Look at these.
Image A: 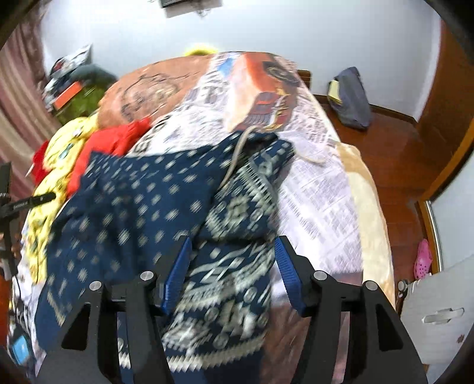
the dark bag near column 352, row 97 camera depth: 941mm.
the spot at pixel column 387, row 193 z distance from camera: 753mm.
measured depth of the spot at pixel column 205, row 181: 230mm.
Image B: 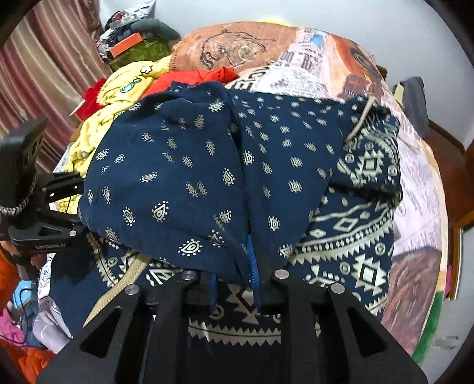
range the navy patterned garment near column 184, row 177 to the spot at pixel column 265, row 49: 599mm.
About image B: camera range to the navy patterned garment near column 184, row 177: 111mm.
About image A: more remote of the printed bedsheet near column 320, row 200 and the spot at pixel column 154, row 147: The spot at pixel column 154, row 147.
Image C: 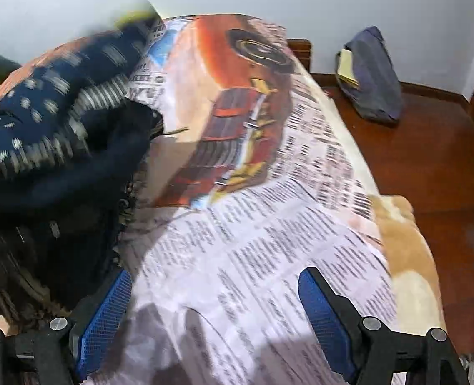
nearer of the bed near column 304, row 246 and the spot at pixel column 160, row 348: The spot at pixel column 160, row 348.
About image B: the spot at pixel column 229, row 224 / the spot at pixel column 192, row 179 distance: 36mm.
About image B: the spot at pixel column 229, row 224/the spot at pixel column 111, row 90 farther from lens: The spot at pixel column 111, row 90.
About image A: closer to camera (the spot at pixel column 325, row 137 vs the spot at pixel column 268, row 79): The spot at pixel column 325, row 137.
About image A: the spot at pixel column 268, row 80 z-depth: 483mm.
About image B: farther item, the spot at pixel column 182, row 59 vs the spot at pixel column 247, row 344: The spot at pixel column 182, row 59.
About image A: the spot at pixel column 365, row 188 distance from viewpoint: 240mm.
